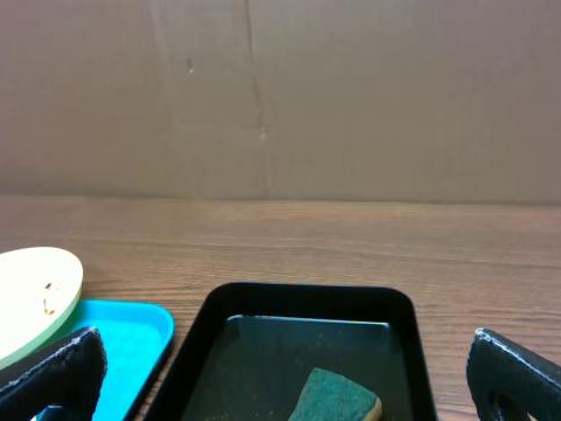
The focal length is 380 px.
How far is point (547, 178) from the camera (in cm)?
53.7
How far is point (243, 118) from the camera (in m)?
0.596
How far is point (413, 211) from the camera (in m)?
0.579
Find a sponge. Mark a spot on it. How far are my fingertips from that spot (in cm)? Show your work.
Where the fingertips would meet: pixel (283, 348), depth ≈ 9.5 cm
Sponge: pixel (334, 400), depth ≈ 25.7 cm
Forward = object depth - fingertip depth = 25.7 - 9.5 = 16.2 cm
Right of the fingertips ≈ 3.5 cm
Down from the fingertips ≈ 9.5 cm
Straight-line distance = √(forward² + right² + down²) = √(16.2² + 3.5² + 9.5²) = 19.1 cm
